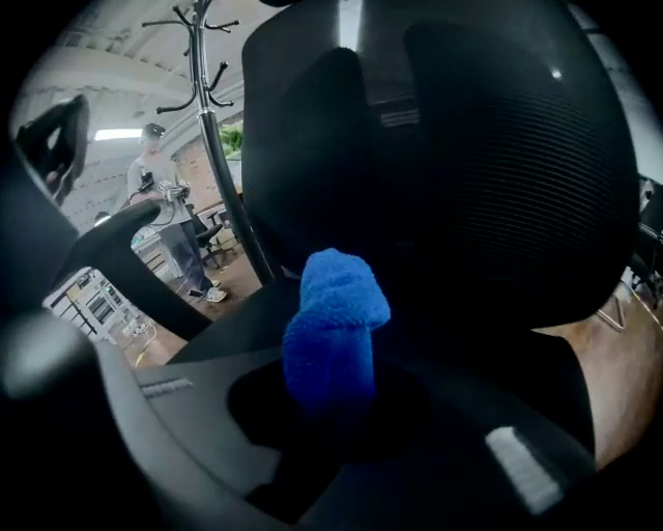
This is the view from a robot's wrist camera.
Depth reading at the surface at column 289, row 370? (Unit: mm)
65 mm
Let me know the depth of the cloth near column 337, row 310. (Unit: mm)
68 mm
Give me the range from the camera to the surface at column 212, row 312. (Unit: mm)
1072 mm
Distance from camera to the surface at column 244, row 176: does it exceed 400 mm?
no
